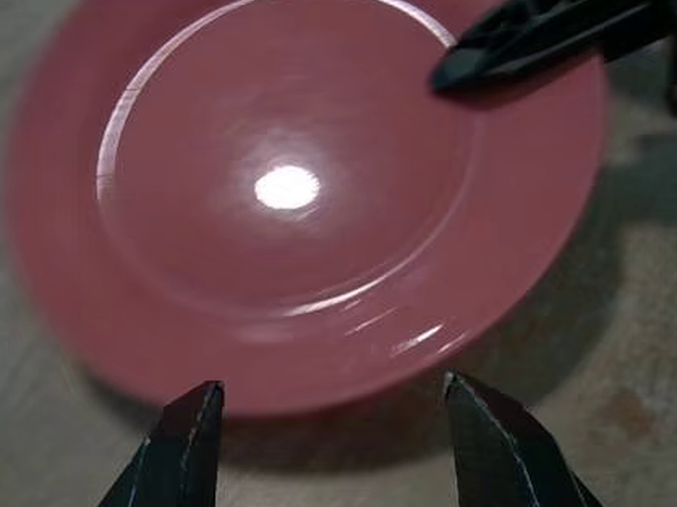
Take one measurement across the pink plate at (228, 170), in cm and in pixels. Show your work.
Actual size ≈ 20.9 cm
Endpoints: (7, 170), (595, 170)
Size in pixels = 595 - 7 = 588 px
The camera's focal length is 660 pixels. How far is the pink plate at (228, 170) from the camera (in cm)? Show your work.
Depth = focal length · actual size / size in pixels = 660 · 20.9 / 588 = 23.5 cm
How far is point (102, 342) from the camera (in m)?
0.217
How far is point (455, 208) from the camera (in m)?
0.215
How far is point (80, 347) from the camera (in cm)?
21.7
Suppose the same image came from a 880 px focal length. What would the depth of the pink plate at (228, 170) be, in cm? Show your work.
Depth = focal length · actual size / size in pixels = 880 · 20.9 / 588 = 31.3 cm
